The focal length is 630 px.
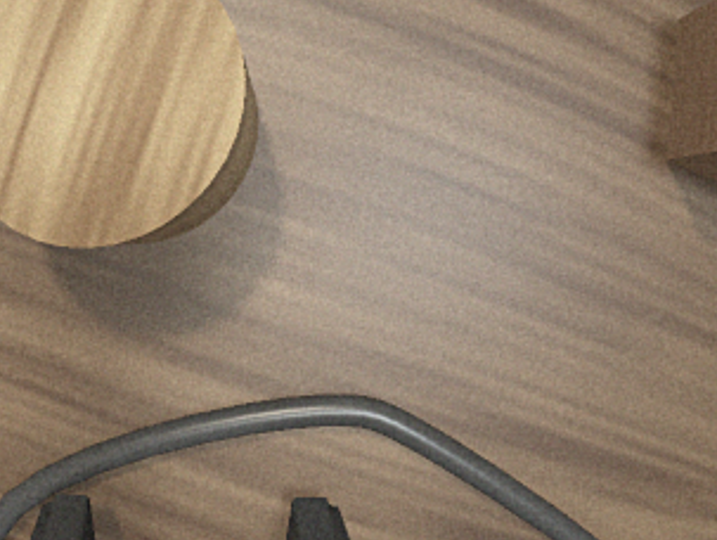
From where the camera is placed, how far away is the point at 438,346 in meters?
0.113

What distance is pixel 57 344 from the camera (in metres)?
0.106

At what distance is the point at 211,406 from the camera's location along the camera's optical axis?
4.32 inches

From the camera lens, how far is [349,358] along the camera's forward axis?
11.2 cm

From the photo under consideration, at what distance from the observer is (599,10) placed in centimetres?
11.3

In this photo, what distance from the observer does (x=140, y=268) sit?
0.351 feet

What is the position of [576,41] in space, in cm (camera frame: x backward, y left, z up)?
(-11.3, -4.4, 4.4)

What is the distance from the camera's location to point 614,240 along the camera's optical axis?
116 millimetres

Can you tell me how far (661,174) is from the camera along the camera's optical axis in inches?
4.57

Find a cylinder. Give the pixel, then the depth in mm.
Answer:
[102, 103], 77 mm
